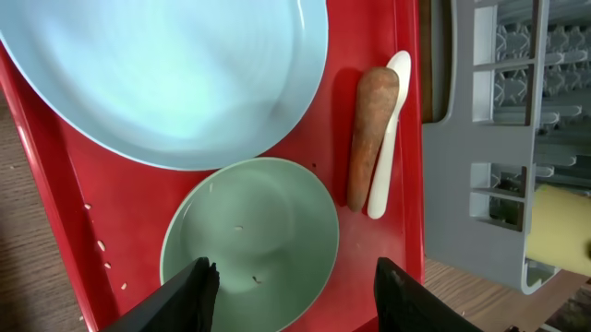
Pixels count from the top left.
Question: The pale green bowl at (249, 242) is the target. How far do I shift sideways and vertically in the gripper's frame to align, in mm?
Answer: Left 34 millimeters; down 79 millimeters.

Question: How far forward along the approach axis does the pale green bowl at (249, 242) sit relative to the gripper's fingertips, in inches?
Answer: About 4.3 inches.

